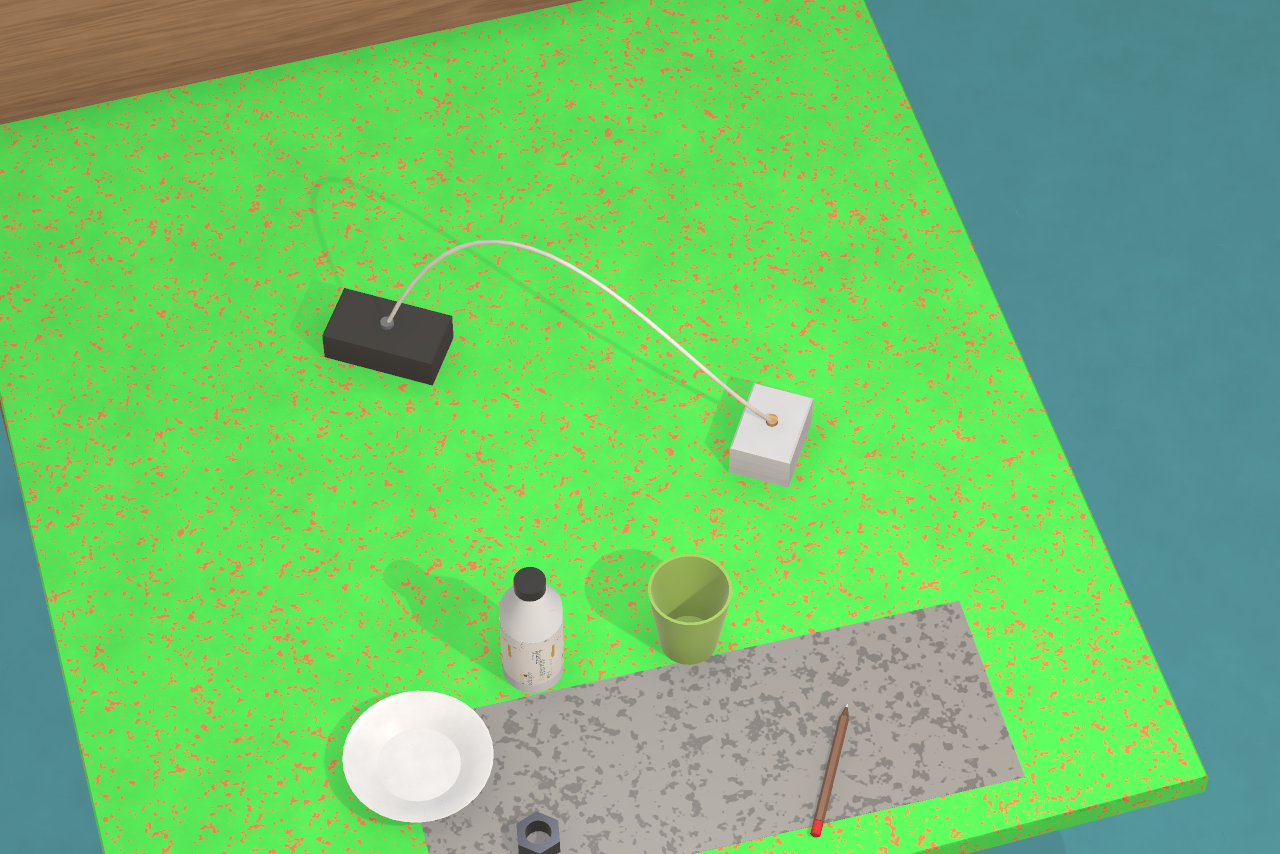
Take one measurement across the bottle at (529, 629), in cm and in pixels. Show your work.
Physical span ≈ 5.8 cm
Endpoints: (500, 630), (562, 629)
Span in pixels = √((562 − 500)² + (630 − 629)²) = 62 px
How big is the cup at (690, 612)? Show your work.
Physical span ≈ 10.6 cm
Endpoints: (690, 554), (690, 664)
Span in pixels = 664 − 554 = 110 px
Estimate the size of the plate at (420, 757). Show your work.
Physical span ≈ 13.9 cm
Endpoints: (343, 757), (492, 757)
Span in pixels = 492 − 343 = 149 px
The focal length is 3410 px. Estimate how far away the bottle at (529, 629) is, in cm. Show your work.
Depth = focal length × physical span ÷ span in pixels = 3410 × 5.8 ÷ 62 = 319.0 cm
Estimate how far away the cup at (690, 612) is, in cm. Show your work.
Depth = focal length × physical span ÷ span in pixels = 3410 × 10.6 ÷ 110 = 328.6 cm
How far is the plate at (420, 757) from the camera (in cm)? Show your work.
Depth = focal length × physical span ÷ span in pixels = 3410 × 13.9 ÷ 149 = 318.1 cm
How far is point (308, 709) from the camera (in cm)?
323.5
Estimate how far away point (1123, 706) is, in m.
3.24
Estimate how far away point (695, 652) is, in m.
3.24
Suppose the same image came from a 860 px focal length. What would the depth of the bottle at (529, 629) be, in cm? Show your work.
Depth = focal length × physical span ÷ span in pixels = 860 × 5.8 ÷ 62 = 80.5 cm
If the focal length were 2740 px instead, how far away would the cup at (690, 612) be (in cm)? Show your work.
Depth = focal length × physical span ÷ span in pixels = 2740 × 10.6 ÷ 110 = 264.0 cm
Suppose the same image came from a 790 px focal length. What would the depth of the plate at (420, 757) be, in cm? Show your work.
Depth = focal length × physical span ÷ span in pixels = 790 × 13.9 ÷ 149 = 73.7 cm
